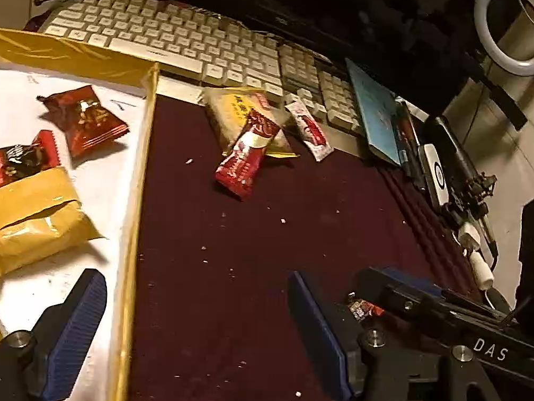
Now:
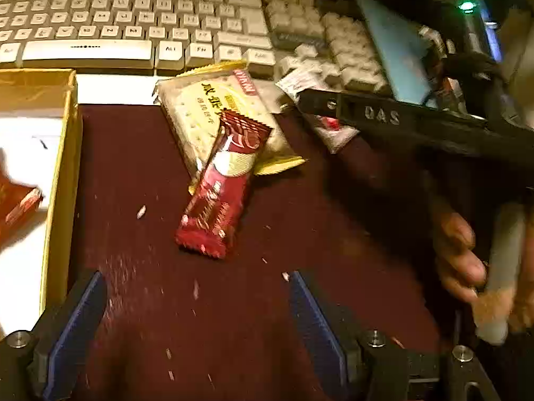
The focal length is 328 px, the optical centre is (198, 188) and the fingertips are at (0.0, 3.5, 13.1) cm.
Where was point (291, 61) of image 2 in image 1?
[293, 96]
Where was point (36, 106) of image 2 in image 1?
[117, 81]
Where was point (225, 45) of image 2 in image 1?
[250, 77]
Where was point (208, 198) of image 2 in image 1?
[237, 157]
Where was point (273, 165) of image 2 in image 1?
[277, 153]
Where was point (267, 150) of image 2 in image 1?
[274, 143]
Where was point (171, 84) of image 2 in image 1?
[214, 91]
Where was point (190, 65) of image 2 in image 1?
[226, 84]
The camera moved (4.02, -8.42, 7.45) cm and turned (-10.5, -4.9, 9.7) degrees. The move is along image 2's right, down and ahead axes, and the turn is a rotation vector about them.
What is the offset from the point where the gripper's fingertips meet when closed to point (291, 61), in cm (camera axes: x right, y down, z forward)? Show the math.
Same point in image 1: (293, 96)
Lens distortion: large, but it mostly cancels out here
Without the rotation = (293, 96) rotated by (10.5, 4.9, -9.7) degrees = (309, 4)
Parallax in y = 4 − 61 = -57 px
Pixels from centre = 4 − 188 = -184 px
Depth = (focal length × move down − pixels from centre × move ahead) ÷ parallax = (328 × (-8.42) − (-184) × 7.45) ÷ (-57) = (-2761.76 − (-1370.8)) ÷ (-57) = -1390.96 ÷ (-57) = 24.4 cm
Right of the camera ≈ 7.5 cm
Down from the camera ≈ -10.3 cm
Offset = (right, down, depth) − fingertips = (7.5, -10.3, 24.4) − (0.0, 3.5, 13.1) = (7.5, -13.8, 11.3) cm
Would the fingertips close on that exact spot? no
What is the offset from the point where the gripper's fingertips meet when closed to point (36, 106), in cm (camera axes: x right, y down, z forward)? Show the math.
Same point in image 1: (117, 81)
Lens distortion: too large to triangulate
Depth ≈ 20.6 cm
Right of the camera ≈ -11.4 cm
Down from the camera ≈ -5.7 cm
Offset = (right, down, depth) − fingertips = (-11.4, -5.7, 20.6) − (0.0, 3.5, 13.1) = (-11.4, -9.2, 7.5) cm
Would the fingertips close on that exact spot? no
